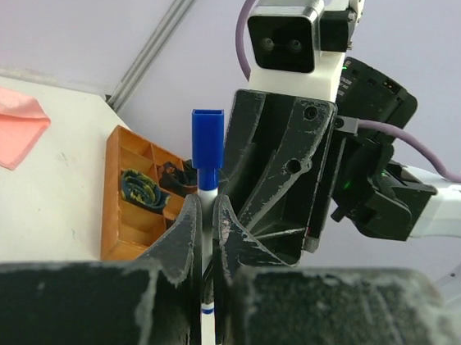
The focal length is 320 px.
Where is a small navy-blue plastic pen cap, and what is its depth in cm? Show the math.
Location: (206, 120)
Edge pixels: (207, 110), (207, 189)
Size in the image = 189 - 110 = 79 px
Actual size ≈ 3.3 cm
Depth = focal length * actual size / size in the image = 320 * 3.3 / 79 = 13.4 cm
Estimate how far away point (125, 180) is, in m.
0.555
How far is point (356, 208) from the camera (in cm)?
26.6
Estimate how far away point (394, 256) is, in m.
0.688
